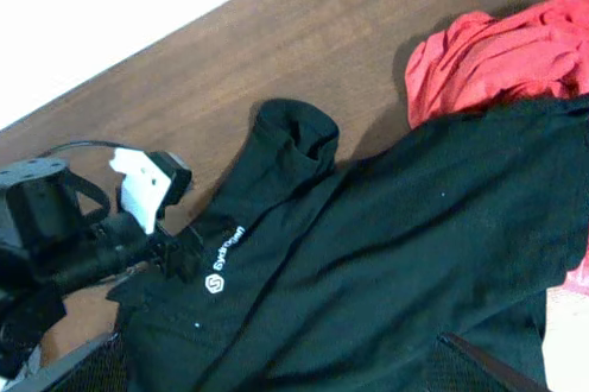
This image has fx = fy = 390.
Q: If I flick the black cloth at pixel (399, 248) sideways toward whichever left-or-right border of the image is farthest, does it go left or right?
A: Left
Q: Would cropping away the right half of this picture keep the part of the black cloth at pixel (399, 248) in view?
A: No
